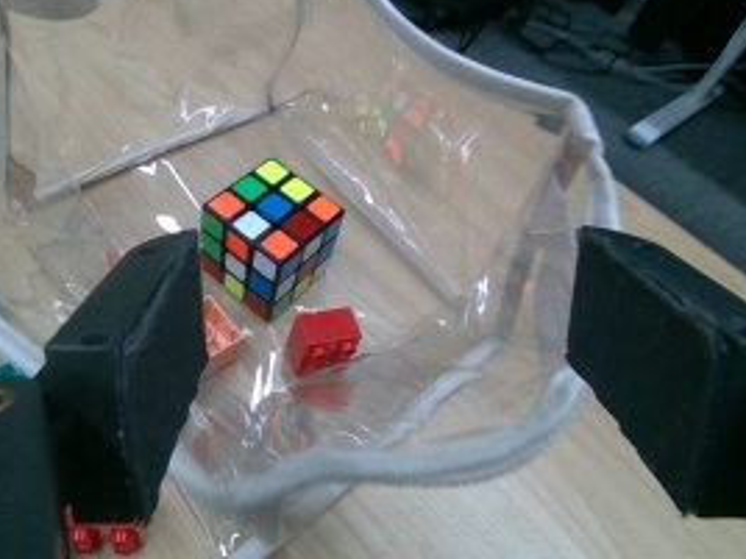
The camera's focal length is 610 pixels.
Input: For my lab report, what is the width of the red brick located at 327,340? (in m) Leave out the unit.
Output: 0.039
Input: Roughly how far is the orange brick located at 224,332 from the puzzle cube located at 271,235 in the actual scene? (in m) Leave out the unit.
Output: 0.057
